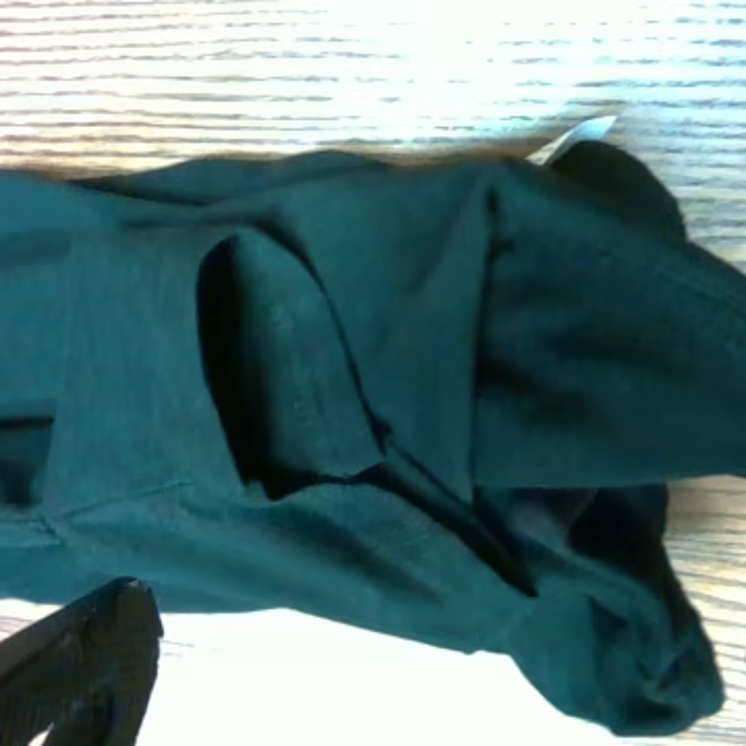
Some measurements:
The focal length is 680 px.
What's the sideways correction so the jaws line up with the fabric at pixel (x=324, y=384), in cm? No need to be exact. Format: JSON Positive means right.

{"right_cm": -4}

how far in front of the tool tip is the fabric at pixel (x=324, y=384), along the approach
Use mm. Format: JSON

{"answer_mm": 96}

